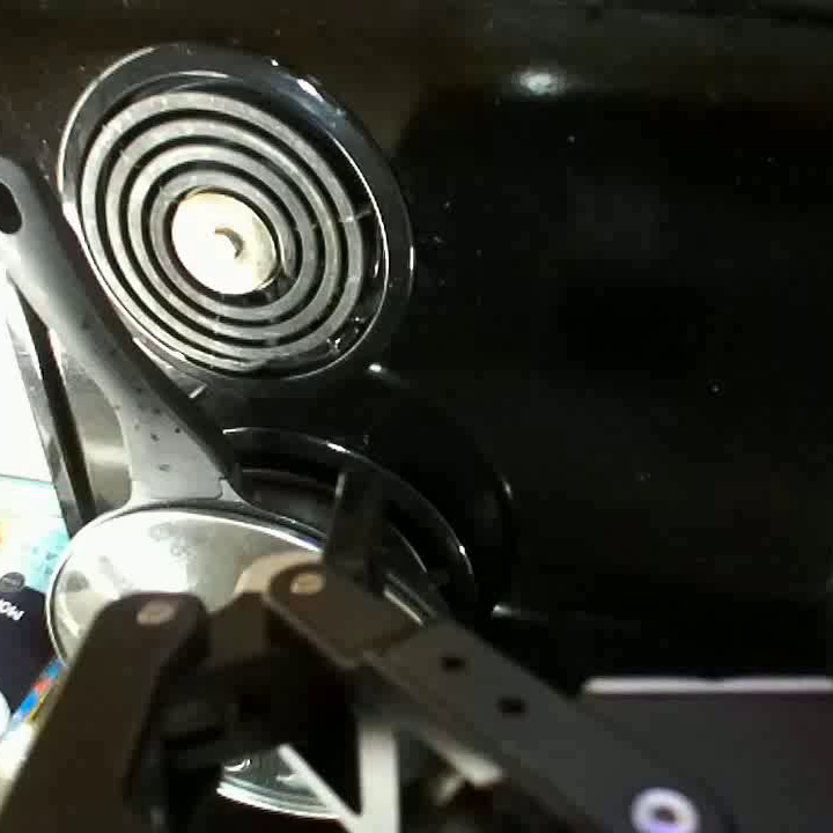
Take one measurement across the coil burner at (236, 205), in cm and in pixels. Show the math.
Real size ≈ 17.3 cm
Opposite edges: (167, 46), (310, 376)
Size in the image = √((310 − 167)² + (376 − 46)²) = 360 px
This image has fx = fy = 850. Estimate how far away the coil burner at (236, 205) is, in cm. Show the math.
Depth = focal length × real size ÷ size in the image = 850 × 17.3 ÷ 360 = 40.8 cm
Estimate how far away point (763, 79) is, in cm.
34.1
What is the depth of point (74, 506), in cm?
56.3
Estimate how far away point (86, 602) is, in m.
0.490
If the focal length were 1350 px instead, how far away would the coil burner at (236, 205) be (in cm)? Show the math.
Depth = focal length × real size ÷ size in the image = 1350 × 17.3 ÷ 360 = 64.9 cm
